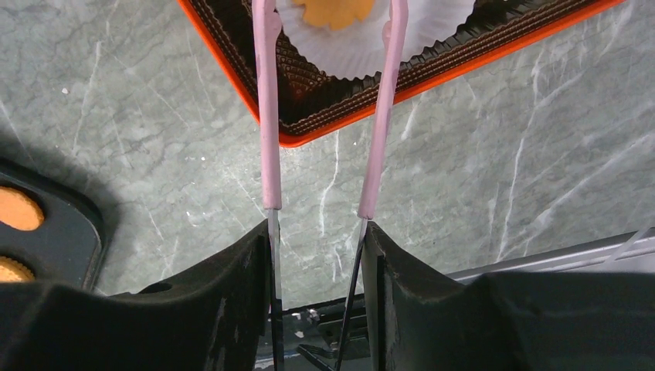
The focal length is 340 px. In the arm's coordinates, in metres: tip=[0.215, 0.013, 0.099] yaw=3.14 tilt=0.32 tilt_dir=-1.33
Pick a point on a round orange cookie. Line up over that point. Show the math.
Round orange cookie: pixel (21, 214)
Where the gripper would land: (336, 138)
Gap right in the picture ≈ -0.254 m
Gap up in the picture ≈ -0.068 m
Picture right, in the arm's axes = (cos(yaw), sin(yaw)) = (cos(3.14), sin(3.14)) = (-1.000, 0.002)
Picture up, in the arm's axes = (-sin(yaw), cos(yaw)) = (-0.002, -1.000)
Move = gap right × picture right + gap up × picture up = -0.254 × (-1.000, 0.002) + (-0.068) × (-0.002, -1.000) = (0.254, 0.067) m
Goal = tip + move = (0.215, 0.013) + (0.254, 0.067) = (0.469, 0.080) m
Distance to move = √(0.254² + 0.067²) = 0.263 m
Already lined up (within 0.02 m)? 0.263 ≥ 0.02, so no
